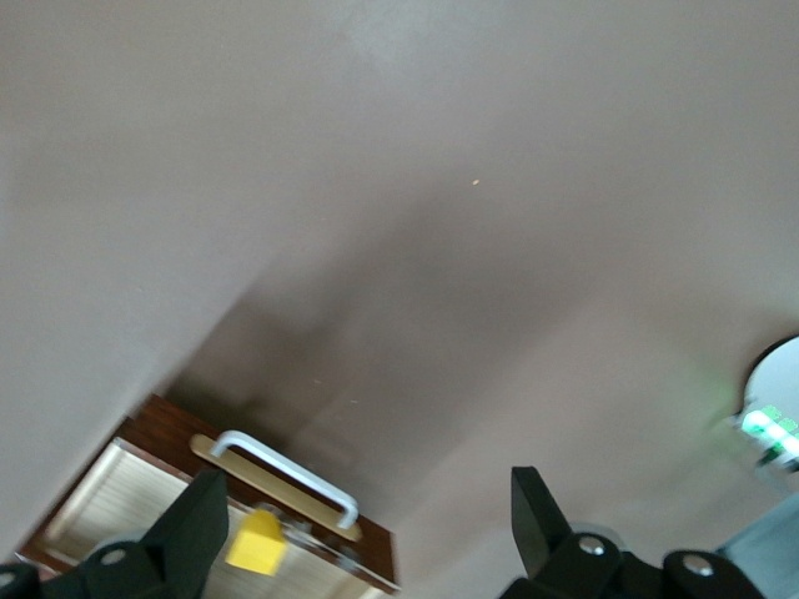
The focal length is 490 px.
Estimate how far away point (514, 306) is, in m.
0.591
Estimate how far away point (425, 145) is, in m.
0.513
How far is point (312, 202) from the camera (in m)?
0.530
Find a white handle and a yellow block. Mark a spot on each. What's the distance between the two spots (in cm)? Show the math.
White handle: pixel (231, 437), depth ≈ 47.4 cm
Yellow block: pixel (259, 543), depth ≈ 48.0 cm
Offset in the image plane ≈ 11.1 cm
Depth offset = 48.0 − 47.4 = 0.6 cm
Straight-line distance = √(offset in the image plane² + depth offset²) = √(11.1² + 0.6²) = 11.1 cm
